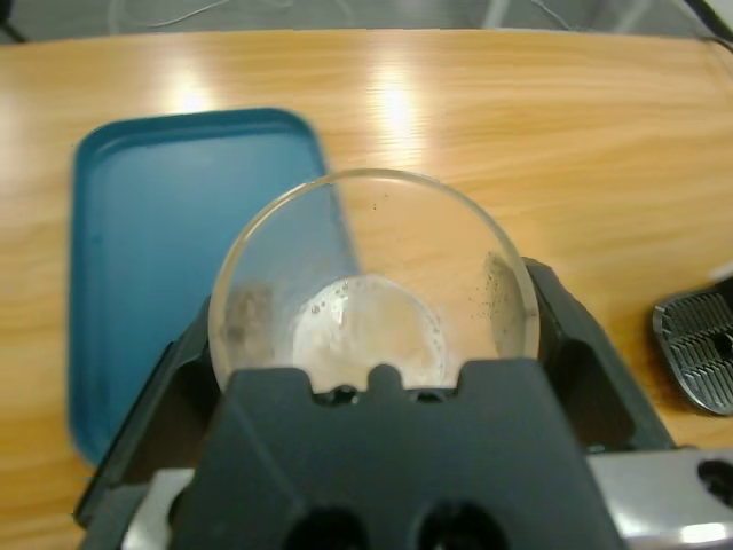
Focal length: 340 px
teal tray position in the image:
162,252
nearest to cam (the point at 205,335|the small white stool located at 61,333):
No small white stool visible
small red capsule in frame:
No
